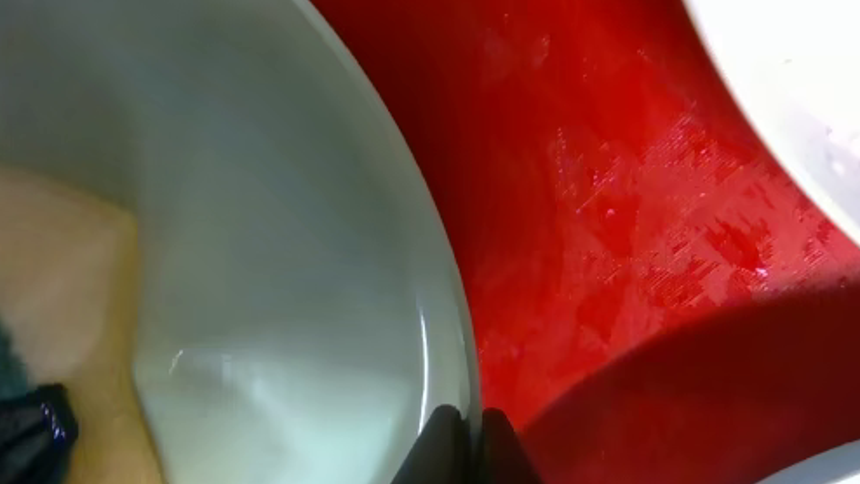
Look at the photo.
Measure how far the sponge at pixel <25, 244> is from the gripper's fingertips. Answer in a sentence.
It measures 9.4cm.

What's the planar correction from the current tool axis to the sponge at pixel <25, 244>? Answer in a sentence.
Move the gripper 8.8cm to the left and 2.2cm up.

